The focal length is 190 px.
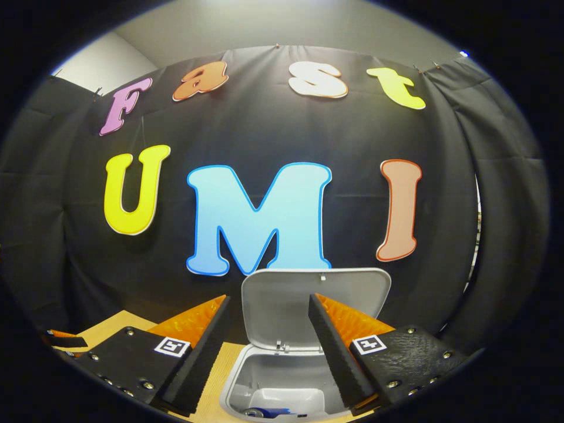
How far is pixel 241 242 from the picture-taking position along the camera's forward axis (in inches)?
15.45

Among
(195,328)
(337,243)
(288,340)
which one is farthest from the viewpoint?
(337,243)

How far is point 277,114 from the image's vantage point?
42.3cm

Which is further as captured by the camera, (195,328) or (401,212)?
(401,212)

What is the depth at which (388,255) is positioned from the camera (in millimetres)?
406

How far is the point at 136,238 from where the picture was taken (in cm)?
41.9

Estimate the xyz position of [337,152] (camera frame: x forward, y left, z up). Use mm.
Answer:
(406, -131, 156)

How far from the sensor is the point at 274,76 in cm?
43.7

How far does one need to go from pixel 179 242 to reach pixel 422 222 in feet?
2.125

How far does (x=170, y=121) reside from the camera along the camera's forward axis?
17.15 inches

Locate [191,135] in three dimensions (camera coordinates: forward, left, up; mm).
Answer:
(427, 241, 237)

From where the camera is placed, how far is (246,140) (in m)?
0.418

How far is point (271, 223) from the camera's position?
1.281 feet

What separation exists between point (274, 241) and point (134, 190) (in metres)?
0.439

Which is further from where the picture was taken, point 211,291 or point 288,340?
point 211,291

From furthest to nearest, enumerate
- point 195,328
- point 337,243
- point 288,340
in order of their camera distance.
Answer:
1. point 337,243
2. point 288,340
3. point 195,328

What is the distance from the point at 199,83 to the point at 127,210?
1.749 ft

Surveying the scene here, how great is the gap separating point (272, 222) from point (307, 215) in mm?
76

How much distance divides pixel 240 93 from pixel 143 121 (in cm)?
35.8

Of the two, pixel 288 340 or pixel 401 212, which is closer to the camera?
pixel 288 340

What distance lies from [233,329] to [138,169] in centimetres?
60.8

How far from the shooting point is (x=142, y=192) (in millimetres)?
411

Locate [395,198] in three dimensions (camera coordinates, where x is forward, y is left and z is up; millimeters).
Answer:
(400, -280, 39)
